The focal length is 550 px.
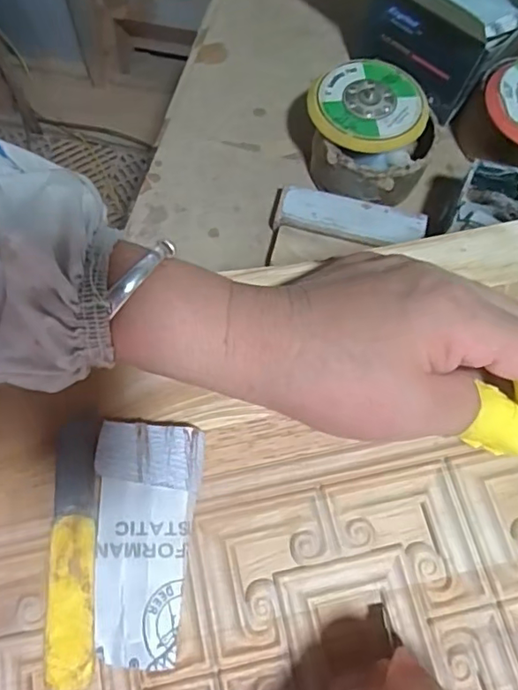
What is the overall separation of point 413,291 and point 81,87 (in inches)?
60.61

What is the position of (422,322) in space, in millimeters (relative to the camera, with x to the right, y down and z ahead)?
(58, -11, 208)

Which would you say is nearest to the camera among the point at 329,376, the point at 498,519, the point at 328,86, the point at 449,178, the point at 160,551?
the point at 329,376

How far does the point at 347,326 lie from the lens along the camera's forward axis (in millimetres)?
209

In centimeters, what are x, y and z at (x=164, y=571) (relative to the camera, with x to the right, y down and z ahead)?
(-3.9, 8.7, 22.8)

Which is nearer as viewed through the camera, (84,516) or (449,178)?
(84,516)

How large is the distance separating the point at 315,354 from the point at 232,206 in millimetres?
397

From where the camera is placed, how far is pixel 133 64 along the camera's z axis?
1515mm

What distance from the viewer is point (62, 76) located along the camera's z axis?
1.442 m

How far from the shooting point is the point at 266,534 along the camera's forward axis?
0.250 metres

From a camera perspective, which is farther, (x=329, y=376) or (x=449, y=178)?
(x=449, y=178)

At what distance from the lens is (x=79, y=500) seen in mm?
244

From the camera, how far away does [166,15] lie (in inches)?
49.51

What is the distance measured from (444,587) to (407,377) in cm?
9.9

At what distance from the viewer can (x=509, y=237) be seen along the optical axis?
11.71 inches

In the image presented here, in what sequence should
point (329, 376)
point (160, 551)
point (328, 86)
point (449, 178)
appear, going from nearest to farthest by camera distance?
point (329, 376) < point (160, 551) < point (328, 86) < point (449, 178)

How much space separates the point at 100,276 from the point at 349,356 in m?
0.100

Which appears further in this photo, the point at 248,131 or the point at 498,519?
the point at 248,131

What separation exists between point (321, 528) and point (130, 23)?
1.426 m

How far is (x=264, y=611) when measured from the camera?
0.787 ft

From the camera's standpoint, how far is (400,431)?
21.3cm

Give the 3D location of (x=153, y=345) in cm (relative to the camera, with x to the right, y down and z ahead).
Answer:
(-4.2, -0.2, 21.3)

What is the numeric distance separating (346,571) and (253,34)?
62.8cm
